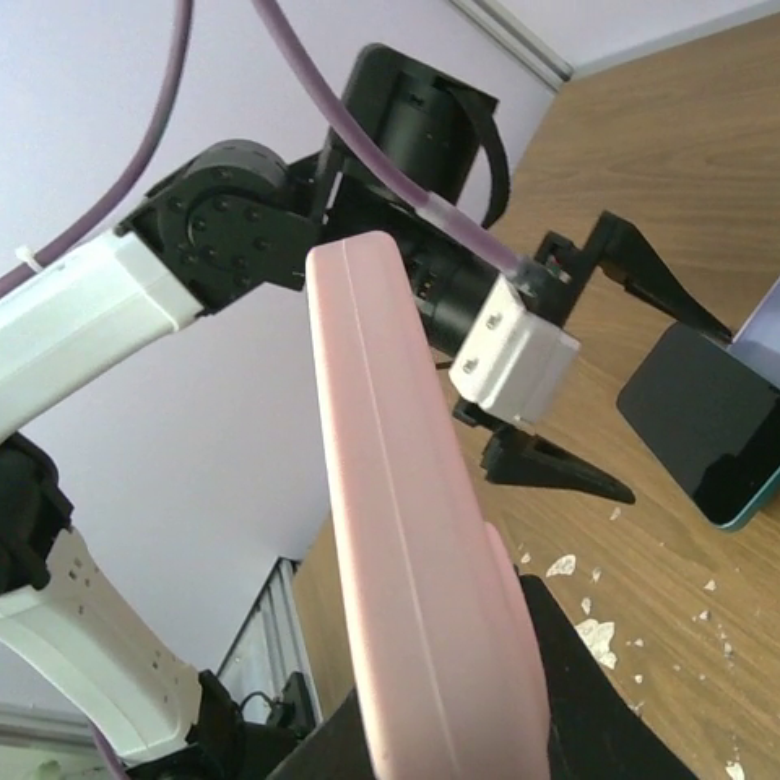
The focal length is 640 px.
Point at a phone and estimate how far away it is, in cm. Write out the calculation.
Position in the image: (728, 434)
Opposite edges: (673, 475), (752, 371)
Size in pixels = √((752 − 673)² + (475 − 371)²) = 131 px
Actual size ≈ 6.8 cm
Distance from the camera = focal length × actual size ÷ size in pixels = 640 × 6.8 ÷ 131 = 33.2 cm
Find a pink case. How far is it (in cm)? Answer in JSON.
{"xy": [450, 686], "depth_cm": 4.3}
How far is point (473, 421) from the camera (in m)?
0.304
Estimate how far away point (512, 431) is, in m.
0.310
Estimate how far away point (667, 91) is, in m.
0.559
